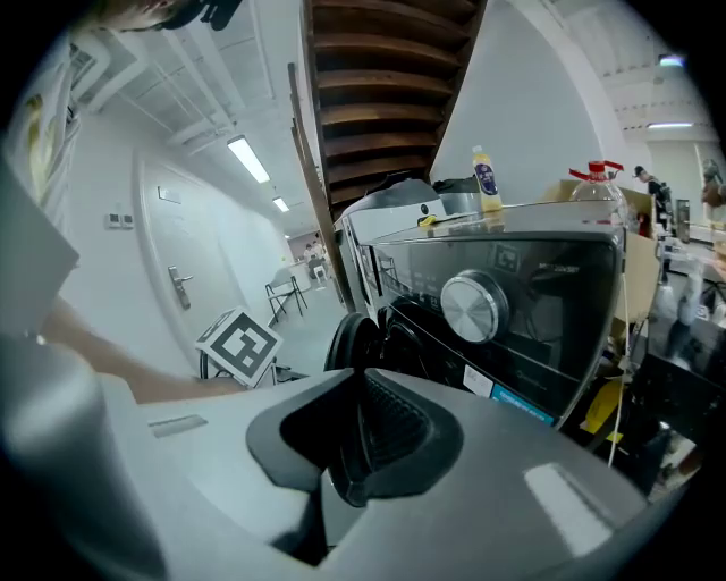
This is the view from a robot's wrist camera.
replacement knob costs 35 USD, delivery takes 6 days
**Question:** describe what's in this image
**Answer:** A fisheye view past a gripper shows an appliance with a dark glossy panel and a silver knob, with a wooden staircase overhead and a white room with a door and a folding chair behind.

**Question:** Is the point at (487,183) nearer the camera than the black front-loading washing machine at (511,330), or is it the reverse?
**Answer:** black front-loading washing machine

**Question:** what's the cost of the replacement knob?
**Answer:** 35 USD

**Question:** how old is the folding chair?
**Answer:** can't tell from the photo

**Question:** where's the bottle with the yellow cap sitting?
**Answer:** It's on top of the appliance with the dark front panel.

